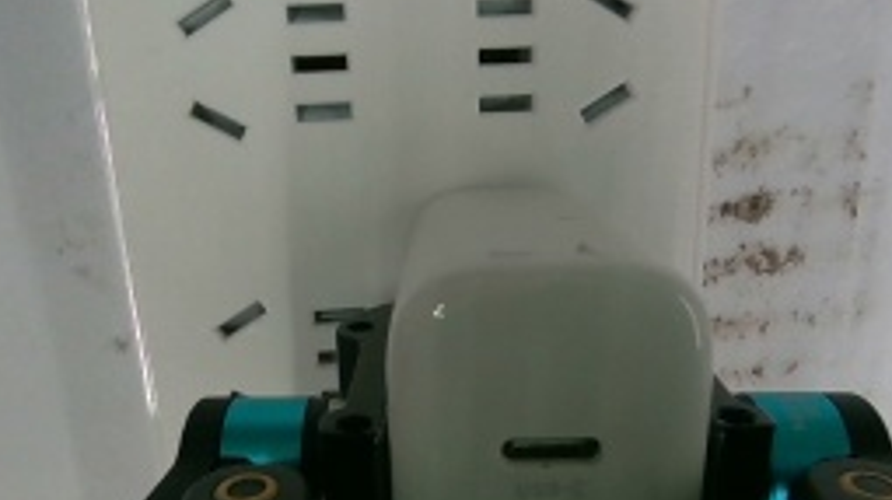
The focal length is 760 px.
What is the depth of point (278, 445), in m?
0.08
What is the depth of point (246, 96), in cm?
10.2
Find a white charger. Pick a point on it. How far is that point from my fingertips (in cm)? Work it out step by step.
Where the fingertips would meet: pixel (492, 365), depth ≈ 11.2 cm
White charger: pixel (550, 351), depth ≈ 7.1 cm
Ahead = object depth − fingertip depth = 7.1 − 11.2 = -4.1 cm
Right of the fingertips ≈ 0.2 cm
Down from the fingertips ≈ -0.4 cm
Straight-line distance = √(ahead² + right² + down²) = √((-4.1)² + 0.2² + (-0.4)²) = 4.1 cm
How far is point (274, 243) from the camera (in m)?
0.11
